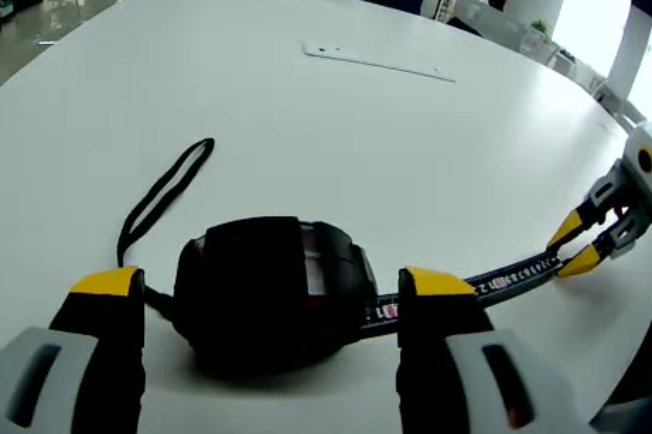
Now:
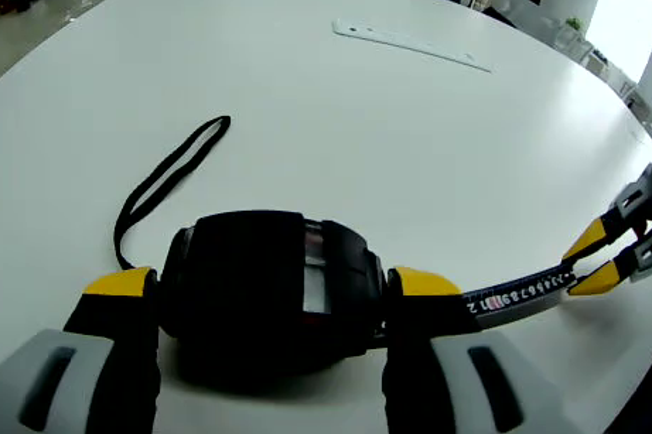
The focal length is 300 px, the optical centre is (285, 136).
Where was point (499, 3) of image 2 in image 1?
[464, 12]
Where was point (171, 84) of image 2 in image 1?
[155, 108]
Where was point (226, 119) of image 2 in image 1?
[210, 141]
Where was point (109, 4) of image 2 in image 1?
[87, 29]
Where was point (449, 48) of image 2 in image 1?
[415, 62]
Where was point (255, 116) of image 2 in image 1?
[236, 136]
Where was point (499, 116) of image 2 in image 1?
[466, 123]
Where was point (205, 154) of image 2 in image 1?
[194, 175]
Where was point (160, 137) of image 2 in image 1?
[150, 160]
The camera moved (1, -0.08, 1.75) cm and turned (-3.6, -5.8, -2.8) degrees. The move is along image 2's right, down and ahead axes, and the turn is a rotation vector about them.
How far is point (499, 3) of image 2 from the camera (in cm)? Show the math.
In image 1: (464, 12)
Lens distortion: too large to triangulate
Depth: about 154.3 cm
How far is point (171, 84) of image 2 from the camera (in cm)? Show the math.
In image 1: (155, 108)
Lens distortion: too large to triangulate
Depth: about 27.5 cm
